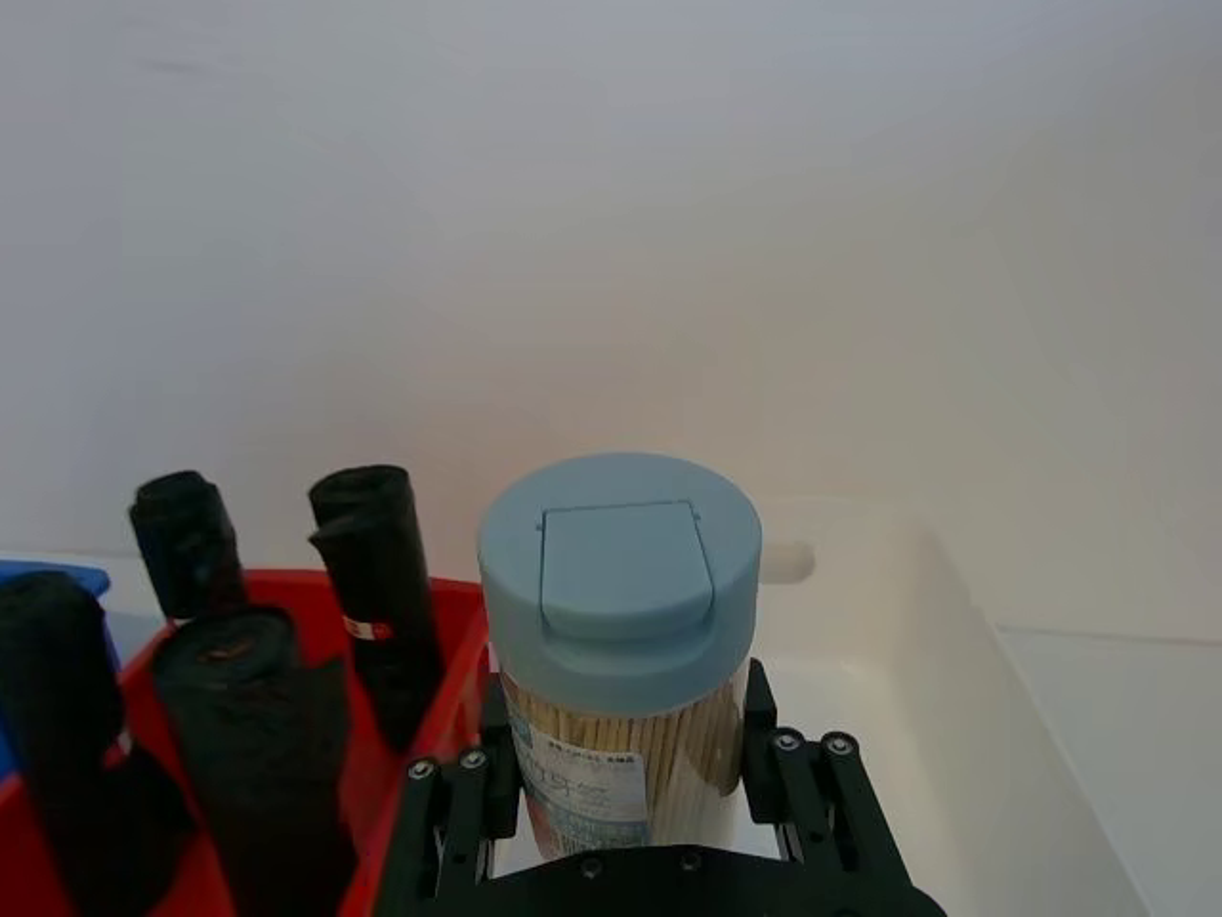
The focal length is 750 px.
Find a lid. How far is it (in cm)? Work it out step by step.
Location: (621, 554)
Edge pixels: (484, 584), (757, 584)
Size in the image = 757 - 484 = 273 px
True size ≈ 4.1 cm
Distance from the camera = focal length · true size / size in the image = 750 · 4.1 / 273 = 11.3 cm
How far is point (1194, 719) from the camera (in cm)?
43.5
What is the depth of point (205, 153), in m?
0.440
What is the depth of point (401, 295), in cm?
46.5
